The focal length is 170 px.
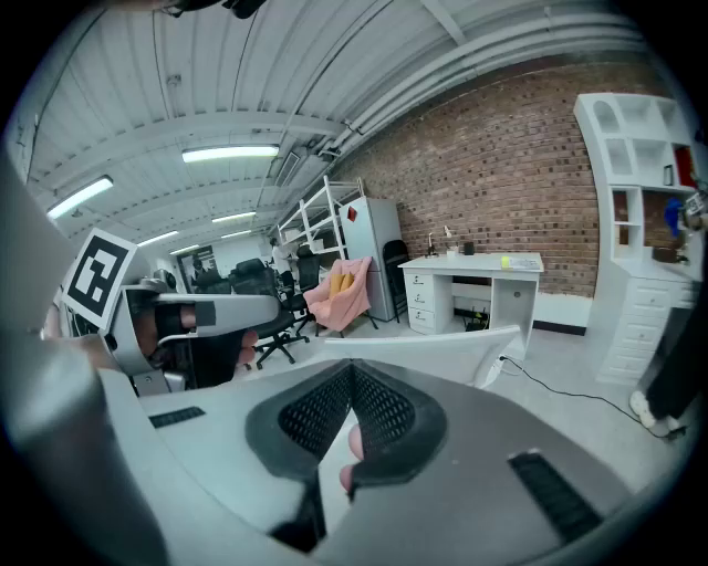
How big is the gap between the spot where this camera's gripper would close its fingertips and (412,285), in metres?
1.61

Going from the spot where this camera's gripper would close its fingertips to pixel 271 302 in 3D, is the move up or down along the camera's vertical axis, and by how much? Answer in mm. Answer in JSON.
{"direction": "up", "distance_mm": 32}

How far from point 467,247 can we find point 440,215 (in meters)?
0.49

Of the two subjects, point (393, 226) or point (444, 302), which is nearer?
point (444, 302)

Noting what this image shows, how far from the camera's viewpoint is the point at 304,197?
12.645 ft

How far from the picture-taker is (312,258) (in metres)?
2.36

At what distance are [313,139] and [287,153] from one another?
546mm

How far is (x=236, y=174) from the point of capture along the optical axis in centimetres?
255.1

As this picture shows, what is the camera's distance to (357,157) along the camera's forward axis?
2.31 m

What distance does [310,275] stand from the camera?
2.36 meters

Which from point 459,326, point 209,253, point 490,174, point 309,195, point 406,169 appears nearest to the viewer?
point 490,174

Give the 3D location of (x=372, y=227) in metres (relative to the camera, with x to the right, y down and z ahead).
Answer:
(0.187, -0.555, 1.749)

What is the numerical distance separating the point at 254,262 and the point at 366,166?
2071 millimetres

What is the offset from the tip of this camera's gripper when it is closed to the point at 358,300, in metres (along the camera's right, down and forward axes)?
(0.051, 0.174, 1.657)

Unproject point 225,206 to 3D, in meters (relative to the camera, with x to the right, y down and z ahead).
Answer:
(-3.609, -2.024, 3.763)

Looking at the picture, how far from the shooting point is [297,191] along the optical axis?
396.5 cm

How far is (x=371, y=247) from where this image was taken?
1.82m

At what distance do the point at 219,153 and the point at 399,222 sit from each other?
2.44 metres

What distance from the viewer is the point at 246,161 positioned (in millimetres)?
2305

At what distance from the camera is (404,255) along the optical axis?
6.663 feet

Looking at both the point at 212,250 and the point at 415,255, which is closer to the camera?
the point at 415,255

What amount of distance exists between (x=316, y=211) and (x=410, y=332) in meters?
2.88

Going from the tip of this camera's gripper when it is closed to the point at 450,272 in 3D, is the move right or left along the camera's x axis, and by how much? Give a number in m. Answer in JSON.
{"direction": "right", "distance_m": 0.775}

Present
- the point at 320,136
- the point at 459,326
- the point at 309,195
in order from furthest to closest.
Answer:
1. the point at 309,195
2. the point at 320,136
3. the point at 459,326

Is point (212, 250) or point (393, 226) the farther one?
point (212, 250)

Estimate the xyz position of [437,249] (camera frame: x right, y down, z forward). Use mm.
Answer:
(964, -344, 1823)

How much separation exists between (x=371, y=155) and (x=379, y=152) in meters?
0.18
